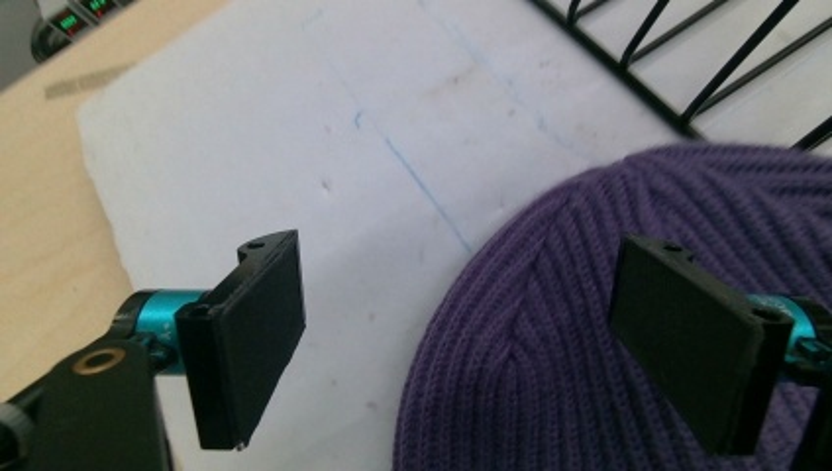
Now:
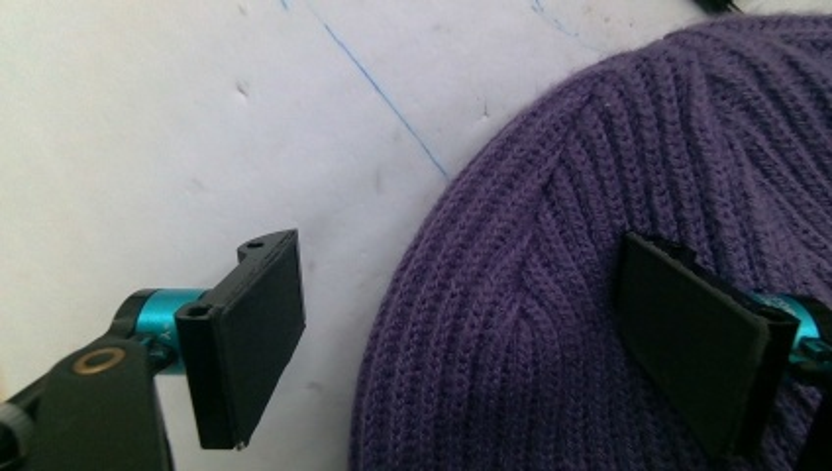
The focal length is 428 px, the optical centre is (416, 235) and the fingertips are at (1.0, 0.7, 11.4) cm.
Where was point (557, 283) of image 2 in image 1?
[537, 334]
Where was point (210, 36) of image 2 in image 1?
[304, 146]
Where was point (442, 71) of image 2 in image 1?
[470, 174]
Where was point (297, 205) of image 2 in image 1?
[363, 271]
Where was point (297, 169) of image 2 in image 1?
[363, 245]
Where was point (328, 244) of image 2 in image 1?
[384, 300]
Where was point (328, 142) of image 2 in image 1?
[386, 225]
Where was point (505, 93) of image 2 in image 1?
[516, 190]
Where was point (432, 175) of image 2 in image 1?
[460, 252]
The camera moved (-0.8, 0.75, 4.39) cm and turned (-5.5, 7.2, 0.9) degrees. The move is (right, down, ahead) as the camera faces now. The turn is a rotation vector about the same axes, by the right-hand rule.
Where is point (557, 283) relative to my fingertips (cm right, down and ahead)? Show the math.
In image 1: (537, 334)
Lens distortion: small
Corrected for the turn = (537, 334) rotated by (5.5, -7.2, -0.9) degrees = (480, 288)
Disparity in x = 480 − 557 = -77 px
Pixels from centre = 480 − 416 = 64 px
Depth = (focal length × move right − pixels from centre × move ahead) / disparity = (428 × (-0.8) − 64 × 4.39) / (-77) = (-342.4 − 280.96) / (-77) = -623.36 / (-77) = 8.1 cm
Right of the camera = (x − centre x) × depth / focal length = (557 − 416) × 8.1 / 428 = 2.7 cm
Down from the camera = (y − centre y) × depth / focal length = (283 − 235) × 8.1 / 428 = 0.9 cm
Offset = (right, down, depth) − fingertips = (2.7, 0.9, 8.1) − (1.0, 0.7, 11.4) = (1.7, 0.2, -3.3) cm
Between the fingers? maybe
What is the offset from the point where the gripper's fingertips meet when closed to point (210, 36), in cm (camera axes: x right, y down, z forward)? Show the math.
In image 1: (304, 146)
Lens distortion: small
Corrected for the turn = (304, 146) rotated by (5.5, -7.2, -0.9) degrees = (239, 100)
Disparity in y = 100 − 36 = 64 px
Pixels from centre = 100 − 235 = -135 px
Depth = (focal length × move down − pixels from centre × move ahead) / disparity = (428 × 0.75 − (-135) × 4.39) / 64 = (321 − (-592.65)) / 64 = 913.65 / 64 = 14.3 cm
Right of the camera = (x − centre x) × depth / focal length = (210 − 416) × 14.3 / 428 = -6.9 cm
Down from the camera = (y − centre y) × depth / focal length = (36 − 235) × 14.3 / 428 = -6.6 cm
Offset = (right, down, depth) − fingertips = (-6.9, -6.6, 14.3) − (1.0, 0.7, 11.4) = (-7.9, -7.3, 2.9) cm
Between the fingers? no
